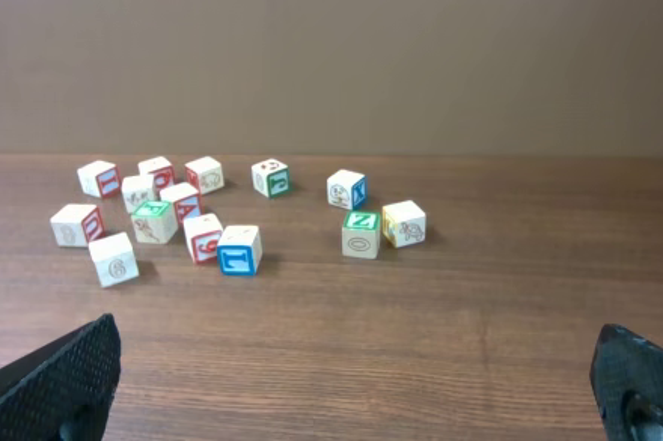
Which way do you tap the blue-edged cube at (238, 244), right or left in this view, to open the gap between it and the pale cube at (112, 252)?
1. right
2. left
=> 1
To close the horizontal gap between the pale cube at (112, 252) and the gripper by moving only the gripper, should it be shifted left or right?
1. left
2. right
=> 1
